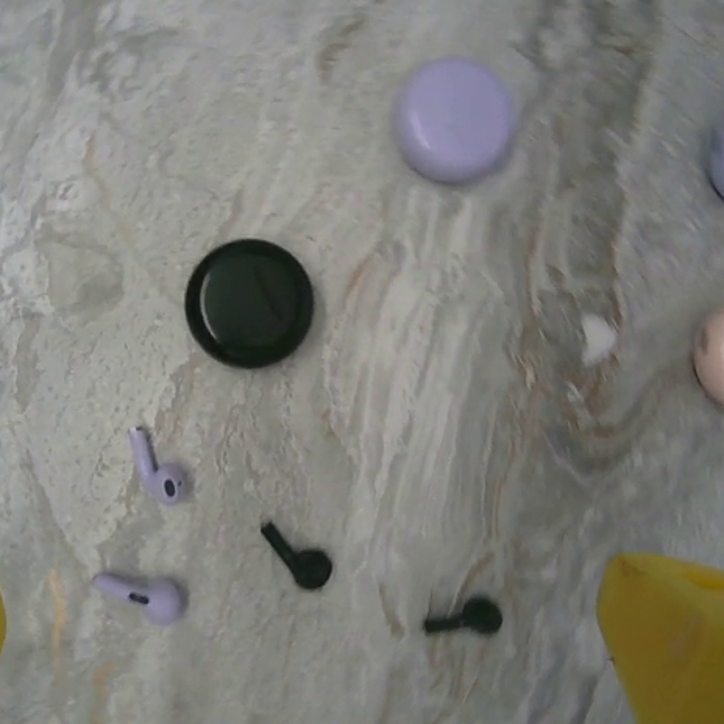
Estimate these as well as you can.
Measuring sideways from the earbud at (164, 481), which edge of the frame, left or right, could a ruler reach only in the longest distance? right
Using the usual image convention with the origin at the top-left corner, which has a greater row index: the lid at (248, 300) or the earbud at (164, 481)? the earbud
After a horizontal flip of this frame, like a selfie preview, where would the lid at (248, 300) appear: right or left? right
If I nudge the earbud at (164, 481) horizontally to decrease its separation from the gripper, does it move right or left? right
